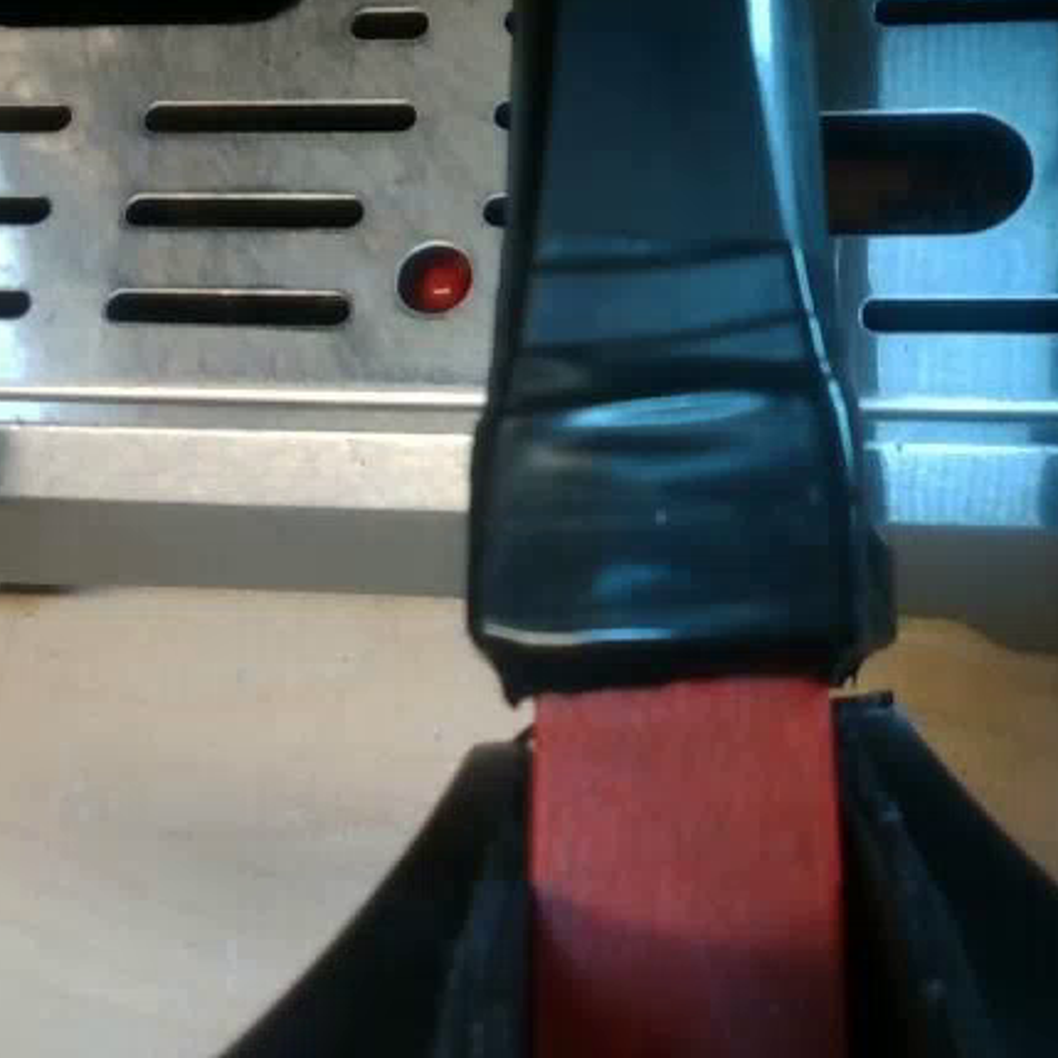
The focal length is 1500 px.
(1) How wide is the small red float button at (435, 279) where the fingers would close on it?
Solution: 0.011 m.
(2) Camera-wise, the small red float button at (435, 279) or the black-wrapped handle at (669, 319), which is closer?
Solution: The black-wrapped handle.
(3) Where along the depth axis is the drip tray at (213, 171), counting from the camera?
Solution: 0.227 m.
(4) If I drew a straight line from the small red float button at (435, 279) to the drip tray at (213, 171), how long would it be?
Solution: 0.040 m.
